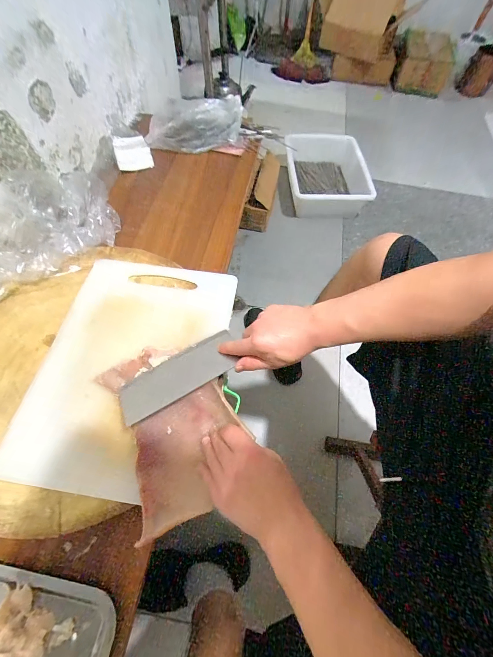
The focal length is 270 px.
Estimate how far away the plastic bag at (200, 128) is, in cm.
79.9
